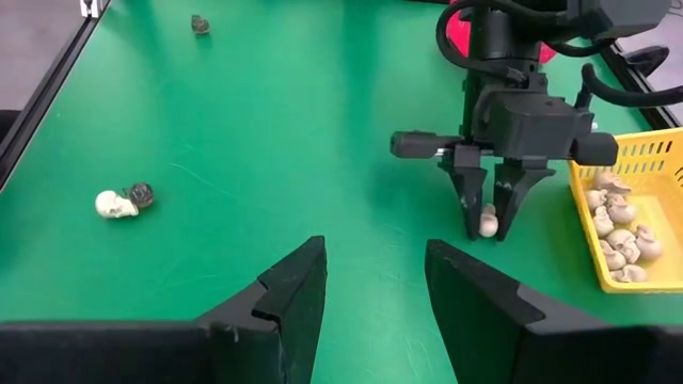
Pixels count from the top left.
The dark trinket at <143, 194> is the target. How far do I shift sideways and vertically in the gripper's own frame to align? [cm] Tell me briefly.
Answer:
Shift 18.8cm left and 5.1cm down.
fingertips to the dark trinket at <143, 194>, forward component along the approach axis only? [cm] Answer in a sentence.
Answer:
Moving straight along its axis, the tool tip reaches the level of the dark trinket at <143, 194> after 18.7cm.
